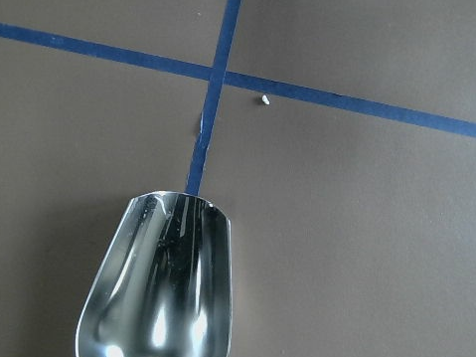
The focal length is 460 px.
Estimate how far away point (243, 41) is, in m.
0.338
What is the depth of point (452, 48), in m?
0.337
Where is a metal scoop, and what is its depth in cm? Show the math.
Pixel: (154, 327)
Opposite edges: (87, 300), (229, 347)
Span in the image = sqrt((229 - 87)^2 + (347 - 300)^2) = 150 px
Actual span ≈ 9.8 cm
Distance from the camera = focal length * actual span / span in the image = 460 * 9.8 / 150 = 30.1 cm
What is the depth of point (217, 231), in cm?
32.4
